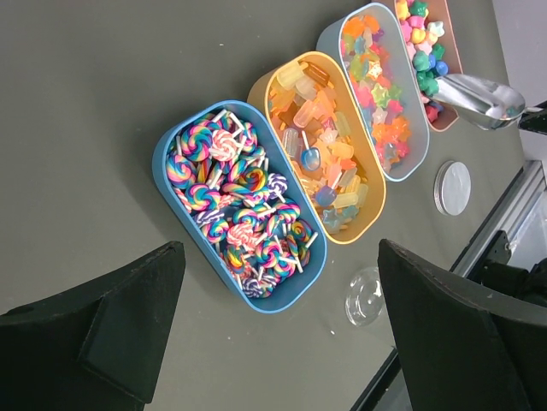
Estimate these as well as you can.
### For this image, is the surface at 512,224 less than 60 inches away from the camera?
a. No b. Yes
b

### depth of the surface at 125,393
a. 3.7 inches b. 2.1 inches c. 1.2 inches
a

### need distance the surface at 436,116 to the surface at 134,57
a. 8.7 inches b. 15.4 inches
b

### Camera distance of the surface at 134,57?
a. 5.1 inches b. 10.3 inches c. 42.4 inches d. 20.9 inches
b

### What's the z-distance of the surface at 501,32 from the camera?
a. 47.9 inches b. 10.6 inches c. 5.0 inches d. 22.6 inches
d

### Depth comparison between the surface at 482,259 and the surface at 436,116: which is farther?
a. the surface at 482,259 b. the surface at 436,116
a

